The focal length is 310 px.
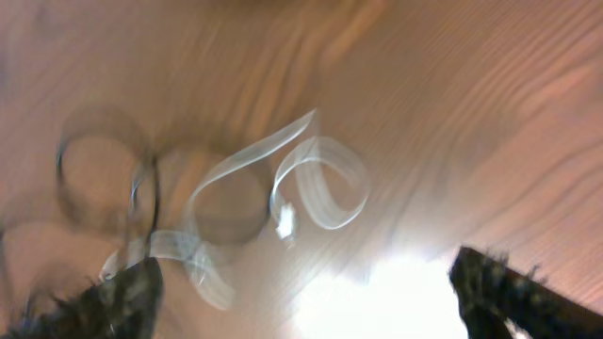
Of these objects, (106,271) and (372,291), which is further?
(106,271)

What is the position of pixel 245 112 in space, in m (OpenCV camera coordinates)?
(-0.057, -0.060, 0.330)

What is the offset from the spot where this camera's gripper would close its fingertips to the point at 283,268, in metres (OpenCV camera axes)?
(-0.017, 0.078, 0.247)

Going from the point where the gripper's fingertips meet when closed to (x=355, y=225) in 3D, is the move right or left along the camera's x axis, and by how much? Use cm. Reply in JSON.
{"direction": "right", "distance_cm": 6.1}

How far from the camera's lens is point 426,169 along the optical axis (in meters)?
0.32

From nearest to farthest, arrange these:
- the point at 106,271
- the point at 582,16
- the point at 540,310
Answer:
the point at 540,310 → the point at 582,16 → the point at 106,271

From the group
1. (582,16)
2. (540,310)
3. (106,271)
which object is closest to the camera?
(540,310)

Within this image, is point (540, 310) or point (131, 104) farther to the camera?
point (131, 104)

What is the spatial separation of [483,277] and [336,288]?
0.28 m

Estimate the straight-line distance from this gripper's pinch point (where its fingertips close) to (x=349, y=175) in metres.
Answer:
0.24

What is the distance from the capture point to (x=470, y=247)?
1.041 feet

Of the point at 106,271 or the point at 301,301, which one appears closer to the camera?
the point at 301,301

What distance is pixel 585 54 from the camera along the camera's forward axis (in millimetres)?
289

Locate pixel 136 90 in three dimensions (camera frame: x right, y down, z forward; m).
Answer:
(-0.182, -0.087, 0.341)

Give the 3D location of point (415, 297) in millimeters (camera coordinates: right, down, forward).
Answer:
(126, 139, 329)

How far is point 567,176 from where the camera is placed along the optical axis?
30.0cm

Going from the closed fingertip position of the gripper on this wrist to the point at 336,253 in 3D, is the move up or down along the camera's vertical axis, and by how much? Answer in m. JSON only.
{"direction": "down", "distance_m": 0.059}

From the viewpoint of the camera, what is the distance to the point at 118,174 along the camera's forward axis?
0.35 m

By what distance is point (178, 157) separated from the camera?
34.3 centimetres

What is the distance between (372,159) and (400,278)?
0.13 meters

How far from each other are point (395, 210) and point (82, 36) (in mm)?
397

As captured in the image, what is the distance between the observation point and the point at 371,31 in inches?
12.11

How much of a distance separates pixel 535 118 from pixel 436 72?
10.6 cm

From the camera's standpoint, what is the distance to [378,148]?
0.32 meters

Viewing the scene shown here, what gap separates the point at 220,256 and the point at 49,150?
240 millimetres

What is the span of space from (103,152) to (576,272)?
0.53m

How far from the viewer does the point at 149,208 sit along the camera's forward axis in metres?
0.35
